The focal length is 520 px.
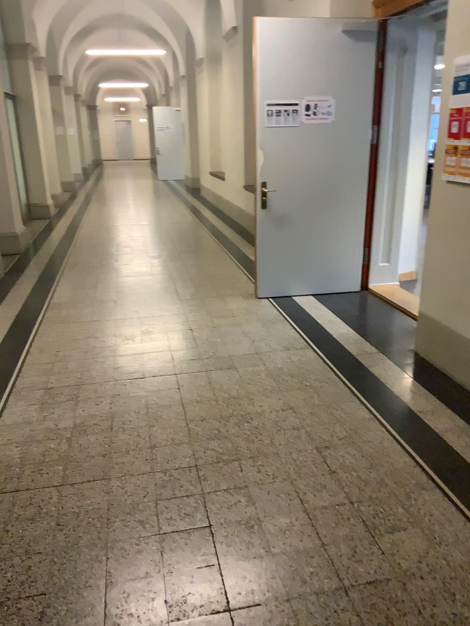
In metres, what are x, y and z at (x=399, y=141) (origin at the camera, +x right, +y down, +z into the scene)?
(1.49, -1.48, 4.68)

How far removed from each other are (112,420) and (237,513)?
3.31 ft

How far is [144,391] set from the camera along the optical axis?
3162 millimetres

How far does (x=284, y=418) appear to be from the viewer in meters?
2.84

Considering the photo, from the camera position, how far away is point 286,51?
4.24 metres

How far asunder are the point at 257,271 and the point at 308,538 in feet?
10.1

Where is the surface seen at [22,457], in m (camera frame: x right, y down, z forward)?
(-1.03, 0.74, 2.53)

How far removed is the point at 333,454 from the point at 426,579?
76 centimetres

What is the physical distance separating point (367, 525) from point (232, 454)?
727mm

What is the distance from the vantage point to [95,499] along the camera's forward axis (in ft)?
7.29

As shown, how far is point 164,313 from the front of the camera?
4.50 m

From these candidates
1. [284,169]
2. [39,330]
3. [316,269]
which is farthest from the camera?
[316,269]

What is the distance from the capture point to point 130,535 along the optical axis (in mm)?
2016

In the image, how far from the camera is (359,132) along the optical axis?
4.55 meters

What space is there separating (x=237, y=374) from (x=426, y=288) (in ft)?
4.56

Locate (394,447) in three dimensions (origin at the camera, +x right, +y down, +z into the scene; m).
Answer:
(0.79, 0.70, 2.55)

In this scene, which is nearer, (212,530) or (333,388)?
(212,530)

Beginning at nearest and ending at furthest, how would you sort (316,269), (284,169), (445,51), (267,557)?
(267,557), (445,51), (284,169), (316,269)

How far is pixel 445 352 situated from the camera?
10.7 feet

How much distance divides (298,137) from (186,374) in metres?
2.36

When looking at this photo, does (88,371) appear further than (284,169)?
No

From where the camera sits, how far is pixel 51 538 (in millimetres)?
2012

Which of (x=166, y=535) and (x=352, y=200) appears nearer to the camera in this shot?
(x=166, y=535)
